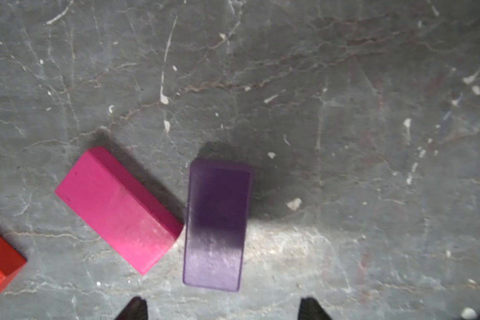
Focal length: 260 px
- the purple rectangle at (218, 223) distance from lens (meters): 0.13
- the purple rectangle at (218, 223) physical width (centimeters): 3
